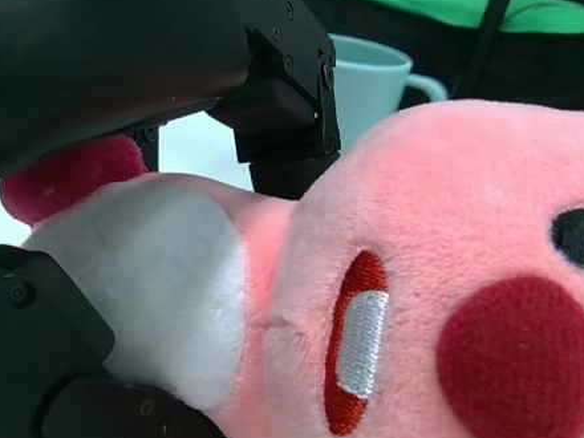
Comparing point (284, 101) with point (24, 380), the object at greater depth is point (284, 101).
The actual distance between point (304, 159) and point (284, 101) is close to 2.0cm.
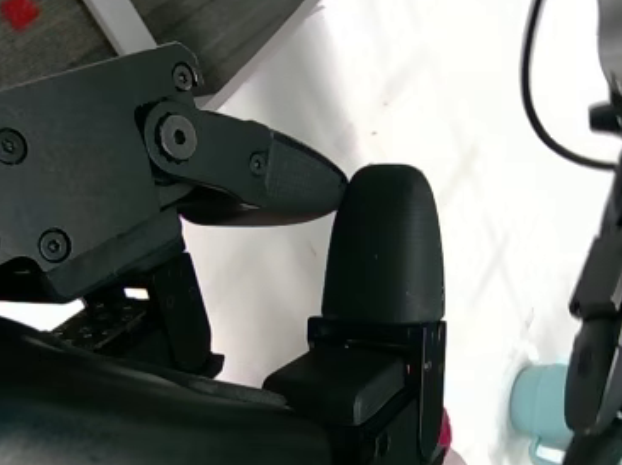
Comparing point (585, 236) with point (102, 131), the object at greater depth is point (585, 236).
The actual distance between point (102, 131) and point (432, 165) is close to 41.4cm.
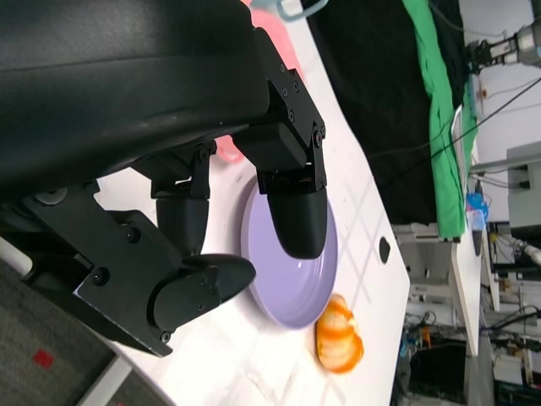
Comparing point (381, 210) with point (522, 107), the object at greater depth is point (522, 107).
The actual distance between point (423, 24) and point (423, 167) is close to 37.1cm.
